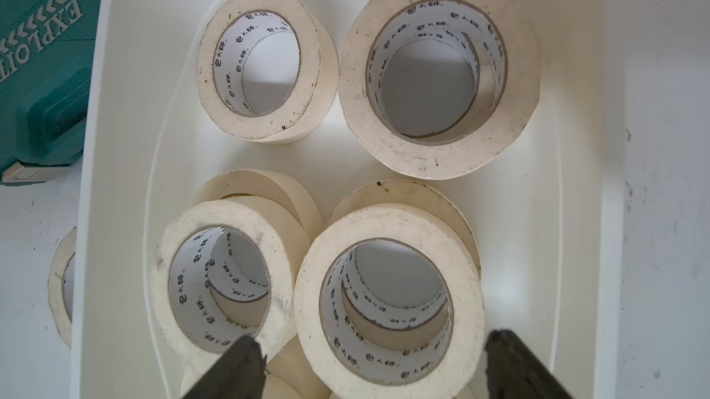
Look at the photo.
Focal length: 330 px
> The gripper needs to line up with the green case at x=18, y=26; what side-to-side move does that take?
left by 32.8 centimeters
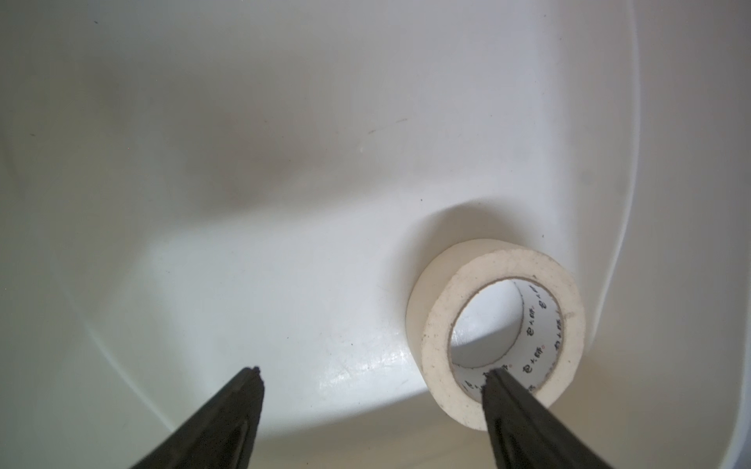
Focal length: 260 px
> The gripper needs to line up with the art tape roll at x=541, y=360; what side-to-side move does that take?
right by 11.8 centimeters
